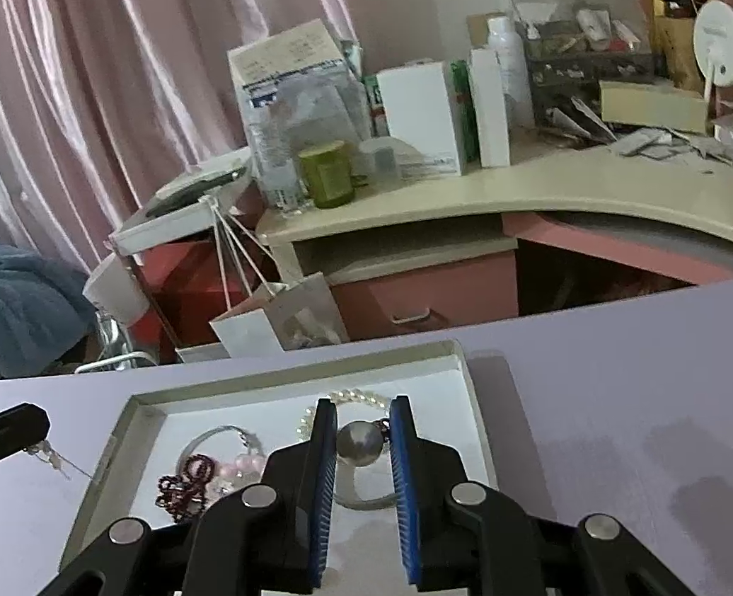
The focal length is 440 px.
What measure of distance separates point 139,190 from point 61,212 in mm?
288

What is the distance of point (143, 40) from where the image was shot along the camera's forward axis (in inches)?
29.28

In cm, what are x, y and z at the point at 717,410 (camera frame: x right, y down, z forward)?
(23.9, 7.6, 21.9)

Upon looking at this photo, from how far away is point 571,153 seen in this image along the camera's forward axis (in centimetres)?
66.8

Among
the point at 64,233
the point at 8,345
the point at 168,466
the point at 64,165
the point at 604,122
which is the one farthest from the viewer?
the point at 64,233

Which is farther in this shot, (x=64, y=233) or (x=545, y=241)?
(x=64, y=233)

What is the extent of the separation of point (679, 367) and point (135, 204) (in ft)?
3.69

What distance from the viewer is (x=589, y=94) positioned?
0.73 m

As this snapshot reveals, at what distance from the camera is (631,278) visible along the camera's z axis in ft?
2.62

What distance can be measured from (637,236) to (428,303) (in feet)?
1.18

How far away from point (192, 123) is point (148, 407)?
0.73 m

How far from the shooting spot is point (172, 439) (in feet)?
1.09

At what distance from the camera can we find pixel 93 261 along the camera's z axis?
1.06 meters

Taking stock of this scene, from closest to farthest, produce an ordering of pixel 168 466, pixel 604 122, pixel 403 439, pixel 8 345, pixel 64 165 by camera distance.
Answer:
pixel 403 439, pixel 168 466, pixel 604 122, pixel 8 345, pixel 64 165

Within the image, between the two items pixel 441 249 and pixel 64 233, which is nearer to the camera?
pixel 441 249

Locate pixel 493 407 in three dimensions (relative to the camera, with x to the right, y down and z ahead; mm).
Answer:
(88, 75, 287)

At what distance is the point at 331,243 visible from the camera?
2.398ft

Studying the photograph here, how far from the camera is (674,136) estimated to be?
0.61 meters

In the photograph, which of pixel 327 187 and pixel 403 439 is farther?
pixel 327 187

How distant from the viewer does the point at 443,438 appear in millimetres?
275

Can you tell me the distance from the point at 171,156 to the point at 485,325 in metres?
0.92

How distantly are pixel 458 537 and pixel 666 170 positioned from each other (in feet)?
2.30

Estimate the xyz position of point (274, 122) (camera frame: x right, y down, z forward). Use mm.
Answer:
(-141, -269, 623)
